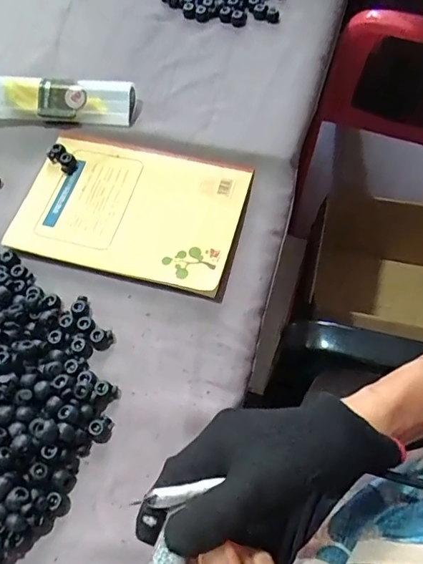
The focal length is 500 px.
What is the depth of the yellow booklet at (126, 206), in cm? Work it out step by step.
Opposite edges: (29, 190), (234, 238)
Actual size ≈ 20.1 cm
Apparent size = √((234 - 29)² + (238 - 190)²) = 211 px
Distance = focal length × actual size / apparent size = 500 × 20.1 / 211 = 47.6 cm
